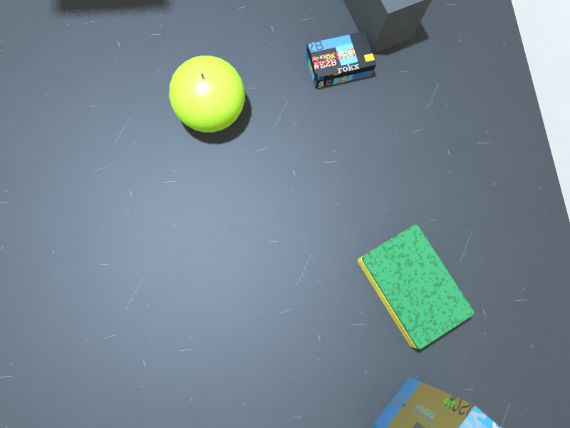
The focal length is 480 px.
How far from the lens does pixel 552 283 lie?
52.8 centimetres

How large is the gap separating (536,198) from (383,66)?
9.21 inches

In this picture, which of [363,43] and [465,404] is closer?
[465,404]

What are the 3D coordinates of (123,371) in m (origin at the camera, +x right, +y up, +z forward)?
(-0.166, -0.161, 0.489)

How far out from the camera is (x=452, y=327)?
0.485 meters

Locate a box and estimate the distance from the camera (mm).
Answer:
(340, 59), 541 mm

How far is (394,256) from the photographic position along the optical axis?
1.630ft

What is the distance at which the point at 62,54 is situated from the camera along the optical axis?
21.94 inches

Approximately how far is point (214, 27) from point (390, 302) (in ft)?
1.242

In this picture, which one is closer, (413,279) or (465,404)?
(465,404)

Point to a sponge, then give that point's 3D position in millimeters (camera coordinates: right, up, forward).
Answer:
(415, 287), at (135, -76, 491)

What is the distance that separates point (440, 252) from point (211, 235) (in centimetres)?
25.4

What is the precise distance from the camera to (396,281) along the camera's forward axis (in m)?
0.492

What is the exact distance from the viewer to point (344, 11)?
1.919ft

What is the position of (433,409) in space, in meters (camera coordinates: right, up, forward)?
(0.124, -0.163, 0.398)

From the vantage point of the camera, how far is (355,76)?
22.00 inches

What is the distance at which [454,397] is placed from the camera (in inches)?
15.01

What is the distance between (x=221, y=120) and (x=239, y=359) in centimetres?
24.9

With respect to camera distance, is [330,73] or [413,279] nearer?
[413,279]
